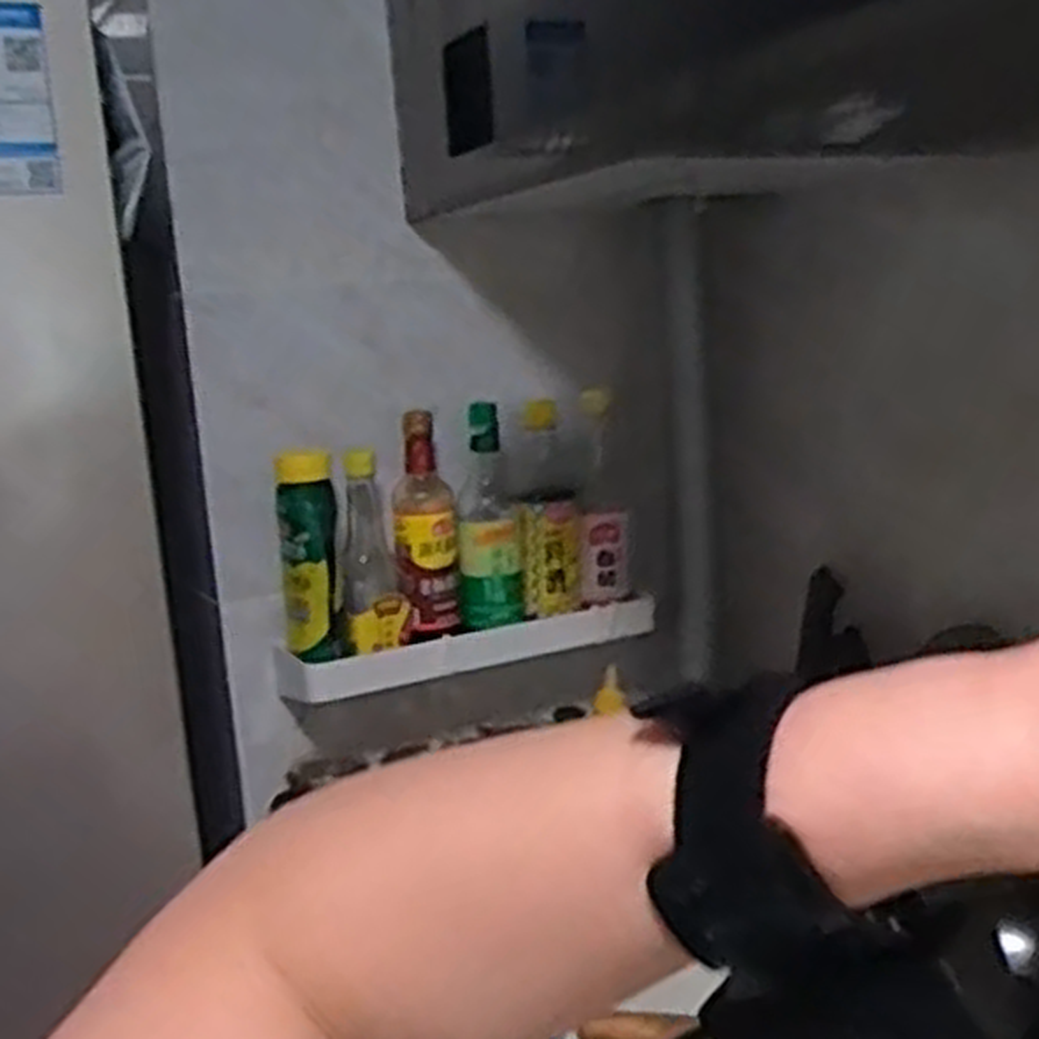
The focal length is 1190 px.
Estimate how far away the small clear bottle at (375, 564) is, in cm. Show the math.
Endpoints: (343, 453), (387, 649)
True size ≈ 19.1 cm
Size in the image = √((387 - 343)² + (649 - 453)²) = 201 px
Depth = focal length · true size / size in the image = 1190 · 19.1 / 201 = 113.1 cm
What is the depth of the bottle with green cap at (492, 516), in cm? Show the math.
Endpoints: (481, 400), (493, 628)
True size ≈ 22.6 cm
Size in the image = √((493 - 481)² + (628 - 400)²) = 228 px
Depth = focal length · true size / size in the image = 1190 · 22.6 / 228 = 118.0 cm
